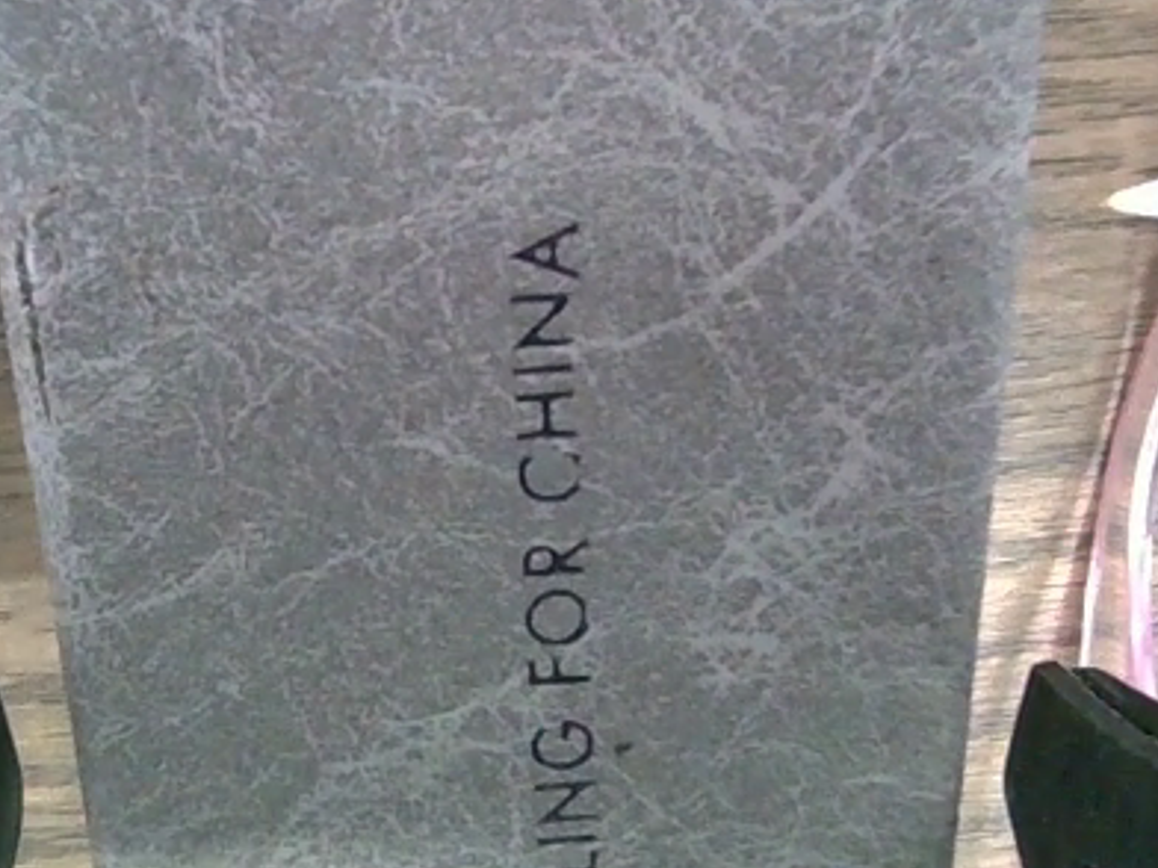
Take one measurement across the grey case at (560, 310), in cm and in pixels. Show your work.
True size ≈ 6.3 cm
Edges: (7, 310), (1005, 310)
Size in pixels = 1005 − 7 = 998 px
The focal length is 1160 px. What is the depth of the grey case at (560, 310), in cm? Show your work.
Distance = focal length × true size / size in pixels = 1160 × 6.3 / 998 = 7.3 cm
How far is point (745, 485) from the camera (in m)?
0.077
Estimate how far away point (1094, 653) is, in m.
0.125
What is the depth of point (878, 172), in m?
0.072
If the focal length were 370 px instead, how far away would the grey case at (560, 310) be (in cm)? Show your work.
Distance = focal length × true size / size in pixels = 370 × 6.3 / 998 = 2.3 cm
